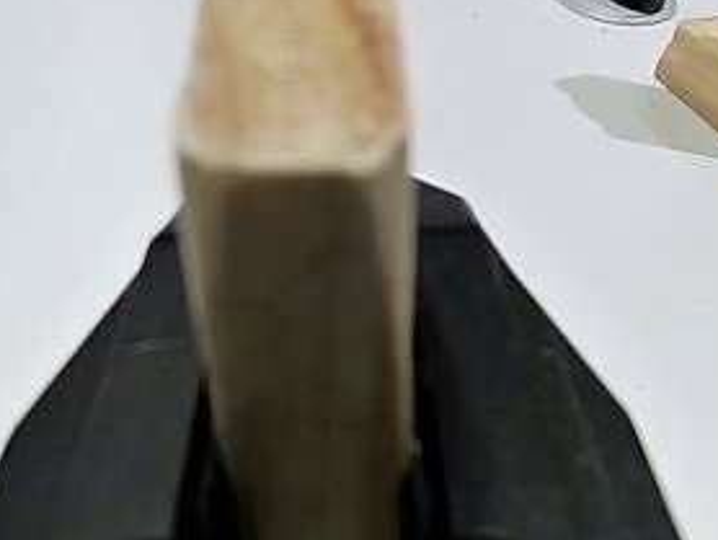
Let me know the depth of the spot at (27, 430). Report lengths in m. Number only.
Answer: 0.062
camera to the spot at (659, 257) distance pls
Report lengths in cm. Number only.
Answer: 23.0
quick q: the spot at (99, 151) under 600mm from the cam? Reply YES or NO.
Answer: YES.
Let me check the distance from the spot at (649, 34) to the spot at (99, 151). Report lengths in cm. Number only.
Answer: 23.1
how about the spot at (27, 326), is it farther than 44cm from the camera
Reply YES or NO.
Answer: NO.
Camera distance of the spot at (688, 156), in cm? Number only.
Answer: 26.7
